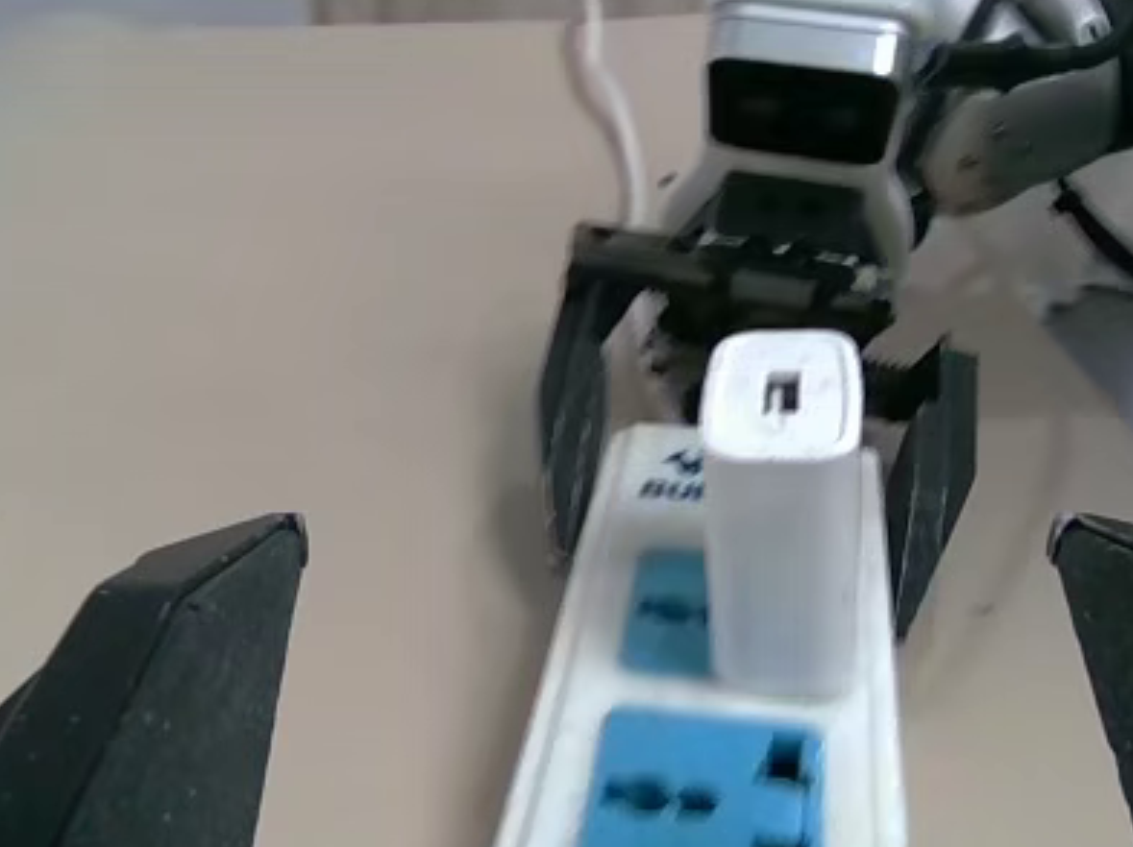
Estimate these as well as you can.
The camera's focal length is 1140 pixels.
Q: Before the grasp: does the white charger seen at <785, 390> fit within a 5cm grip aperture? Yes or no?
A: yes
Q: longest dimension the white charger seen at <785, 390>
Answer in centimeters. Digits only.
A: 5.9
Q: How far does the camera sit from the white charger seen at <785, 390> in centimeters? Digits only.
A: 17.4
